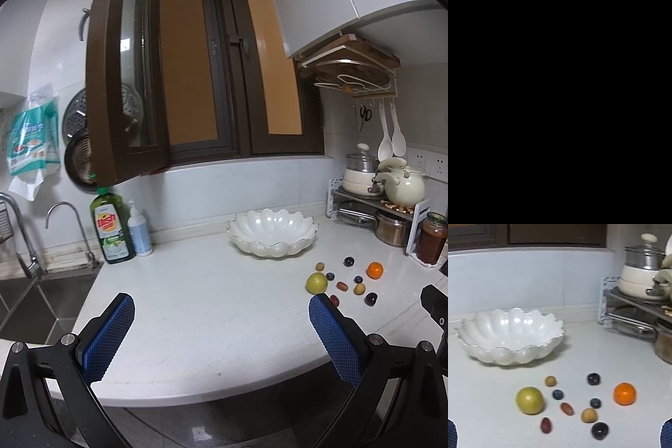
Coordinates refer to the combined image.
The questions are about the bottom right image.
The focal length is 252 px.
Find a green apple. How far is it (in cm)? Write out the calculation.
Location: (530, 400)
Edge pixels: (524, 387), (535, 415)
Span in the image = sqrt((535 - 524)^2 + (415 - 387)^2) = 30 px
Real span: about 5.3 cm
Distance from the camera = focal length * real span / span in the image = 252 * 5.3 / 30 = 44.5 cm
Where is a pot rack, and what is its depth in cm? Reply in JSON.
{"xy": [661, 309], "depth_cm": 62.1}
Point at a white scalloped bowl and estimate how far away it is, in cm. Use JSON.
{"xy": [511, 336], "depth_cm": 72.3}
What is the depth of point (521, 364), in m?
0.597
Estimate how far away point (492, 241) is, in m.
0.780
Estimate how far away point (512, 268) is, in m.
0.743
